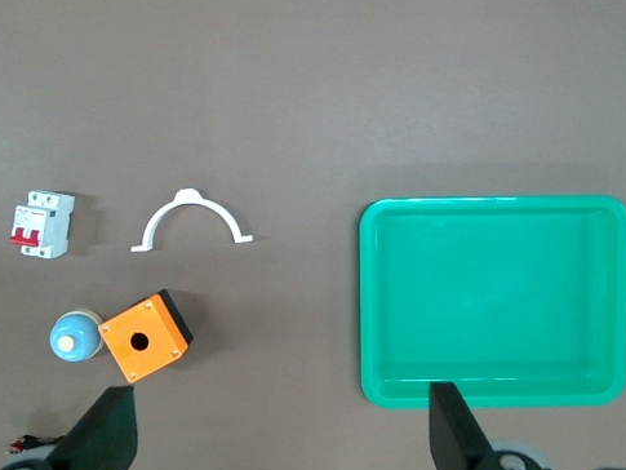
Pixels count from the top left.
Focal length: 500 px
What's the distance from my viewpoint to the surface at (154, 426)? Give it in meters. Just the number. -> 0.670
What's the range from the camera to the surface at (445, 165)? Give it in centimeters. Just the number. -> 62.9
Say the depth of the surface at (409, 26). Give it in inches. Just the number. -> 24.0
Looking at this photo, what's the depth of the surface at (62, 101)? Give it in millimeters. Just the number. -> 624
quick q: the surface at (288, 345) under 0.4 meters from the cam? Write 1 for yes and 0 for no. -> 0
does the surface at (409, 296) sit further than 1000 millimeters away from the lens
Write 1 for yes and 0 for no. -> 0
